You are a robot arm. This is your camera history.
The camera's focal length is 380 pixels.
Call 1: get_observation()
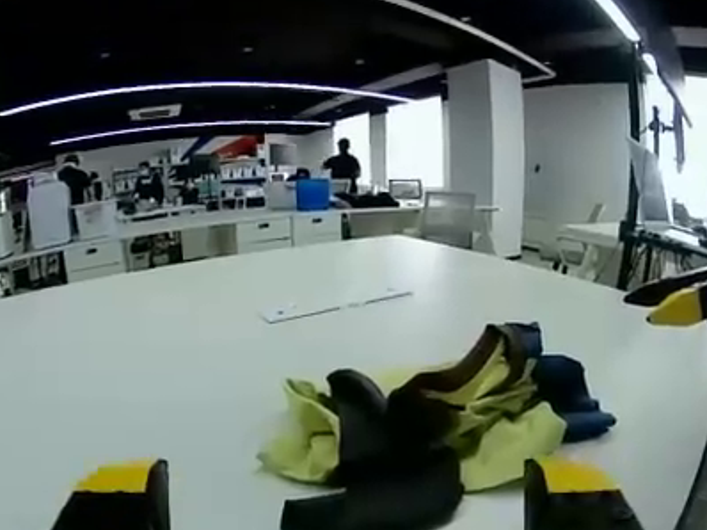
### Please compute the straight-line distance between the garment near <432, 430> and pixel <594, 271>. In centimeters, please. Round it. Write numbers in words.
Two hundred fifty-three centimetres.

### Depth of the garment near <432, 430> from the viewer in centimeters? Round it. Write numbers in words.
Twenty-six centimetres.

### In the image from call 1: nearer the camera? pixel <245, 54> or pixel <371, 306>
Pixel <371, 306>.

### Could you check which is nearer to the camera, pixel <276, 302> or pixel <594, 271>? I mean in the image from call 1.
Pixel <276, 302>.

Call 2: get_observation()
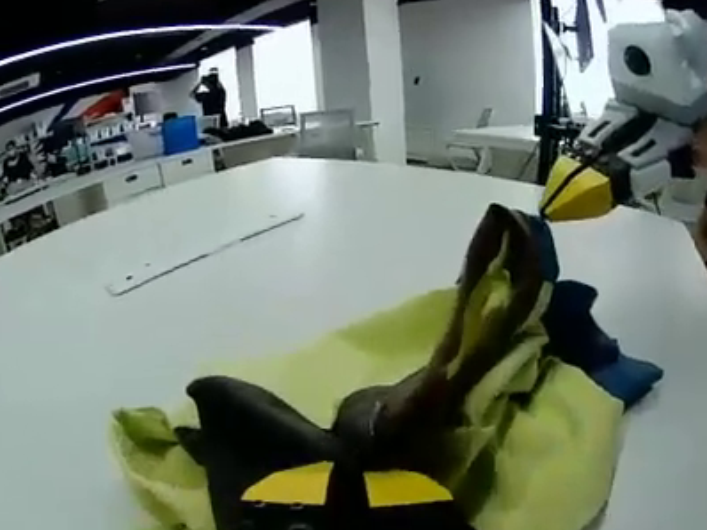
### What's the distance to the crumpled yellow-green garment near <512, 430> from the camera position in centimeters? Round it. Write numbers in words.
Fifteen centimetres.

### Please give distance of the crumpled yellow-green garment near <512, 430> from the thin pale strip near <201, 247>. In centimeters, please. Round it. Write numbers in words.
Forty-one centimetres.

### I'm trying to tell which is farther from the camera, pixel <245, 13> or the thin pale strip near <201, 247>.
Pixel <245, 13>.

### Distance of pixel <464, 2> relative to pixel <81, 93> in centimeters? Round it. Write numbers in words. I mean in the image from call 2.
Six hundred twenty-six centimetres.

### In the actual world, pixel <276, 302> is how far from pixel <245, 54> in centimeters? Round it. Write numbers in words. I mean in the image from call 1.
Four hundred twenty-four centimetres.

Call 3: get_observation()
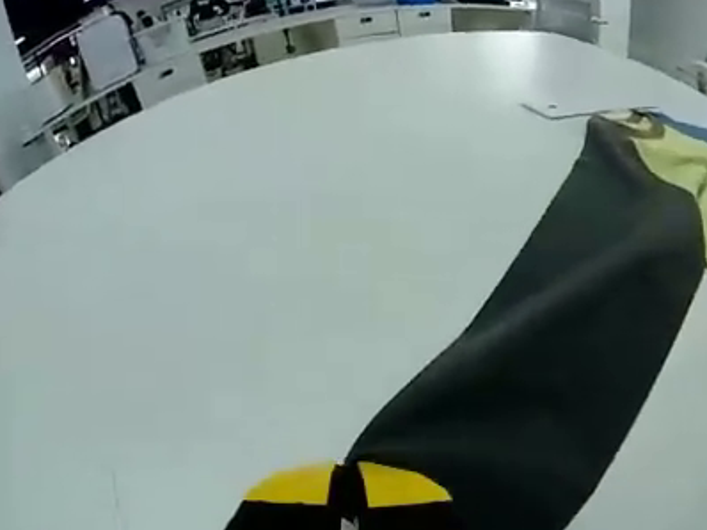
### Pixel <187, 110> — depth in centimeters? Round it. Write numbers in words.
Fifty-seven centimetres.

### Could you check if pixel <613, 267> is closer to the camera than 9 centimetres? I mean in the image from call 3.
No.

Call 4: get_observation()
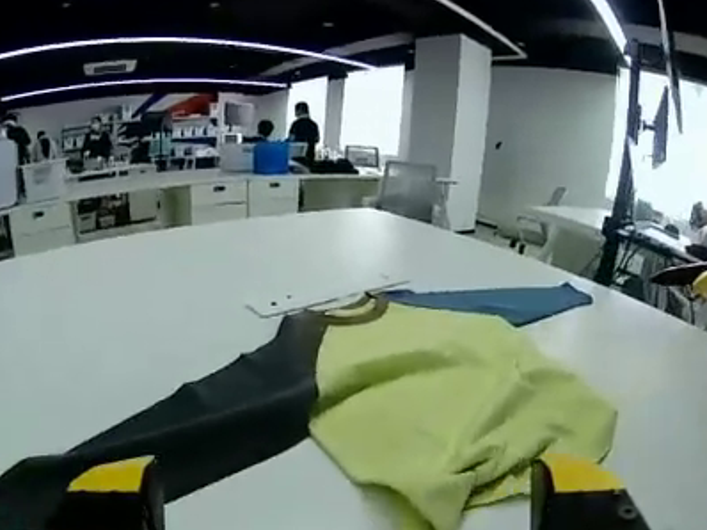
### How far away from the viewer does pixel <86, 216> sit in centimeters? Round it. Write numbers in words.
Three hundred fifty-two centimetres.

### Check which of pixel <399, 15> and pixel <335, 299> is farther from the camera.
Pixel <399, 15>.

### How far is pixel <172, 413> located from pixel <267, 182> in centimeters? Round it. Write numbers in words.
Two hundred twenty-eight centimetres.

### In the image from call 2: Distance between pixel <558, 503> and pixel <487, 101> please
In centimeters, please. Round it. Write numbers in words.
Four hundred ninety-eight centimetres.

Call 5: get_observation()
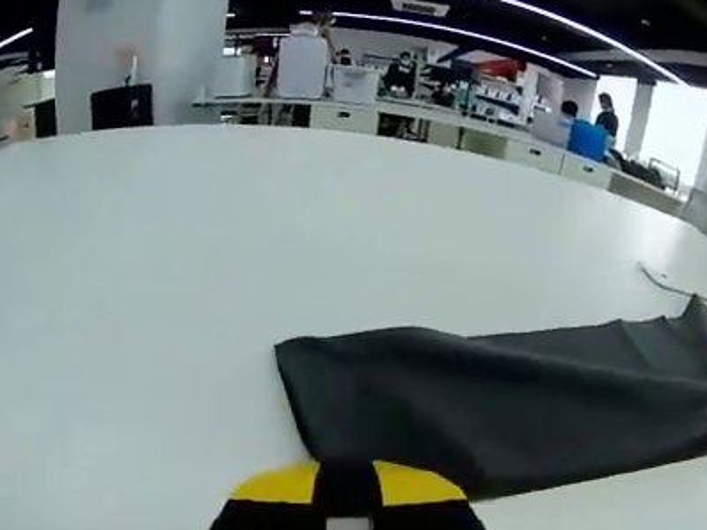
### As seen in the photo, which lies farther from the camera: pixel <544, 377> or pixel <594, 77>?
Pixel <594, 77>.

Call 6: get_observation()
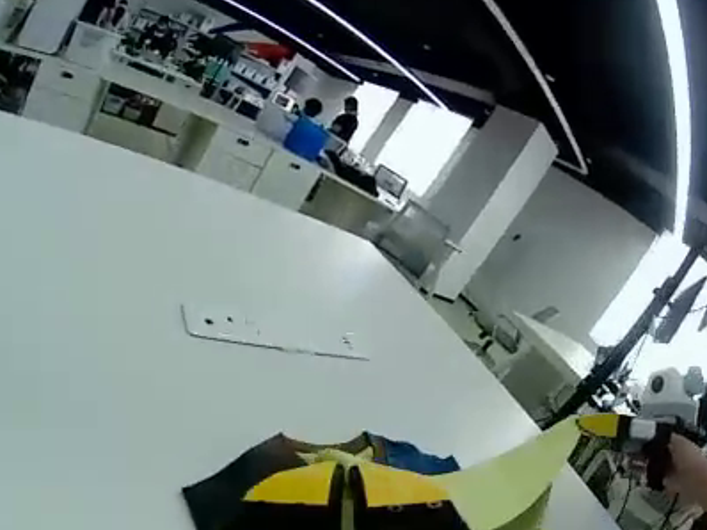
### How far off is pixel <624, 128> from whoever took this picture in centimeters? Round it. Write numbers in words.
Two hundred eighty centimetres.

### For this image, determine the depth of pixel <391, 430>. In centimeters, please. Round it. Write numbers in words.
Forty-two centimetres.

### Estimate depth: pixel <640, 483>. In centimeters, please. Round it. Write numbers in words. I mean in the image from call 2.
Twelve centimetres.

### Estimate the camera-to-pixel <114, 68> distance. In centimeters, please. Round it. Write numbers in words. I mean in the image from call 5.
One hundred sixty-eight centimetres.

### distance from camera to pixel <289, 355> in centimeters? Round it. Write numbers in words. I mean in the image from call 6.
Forty-five centimetres.

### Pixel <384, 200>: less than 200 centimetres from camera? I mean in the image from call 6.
No.

